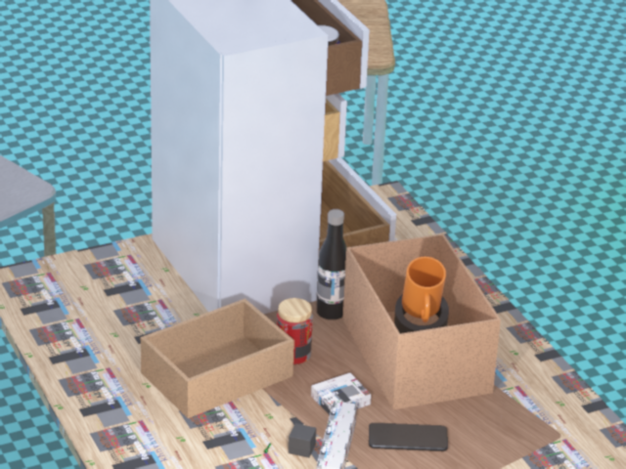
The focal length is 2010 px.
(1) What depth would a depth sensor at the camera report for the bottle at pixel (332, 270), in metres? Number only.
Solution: 3.91
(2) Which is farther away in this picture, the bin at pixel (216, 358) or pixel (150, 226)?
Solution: pixel (150, 226)
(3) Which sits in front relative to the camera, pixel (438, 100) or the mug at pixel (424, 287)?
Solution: mug at pixel (424, 287)
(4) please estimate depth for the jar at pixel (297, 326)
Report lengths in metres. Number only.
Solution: 3.79
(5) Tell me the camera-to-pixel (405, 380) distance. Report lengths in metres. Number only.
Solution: 3.71
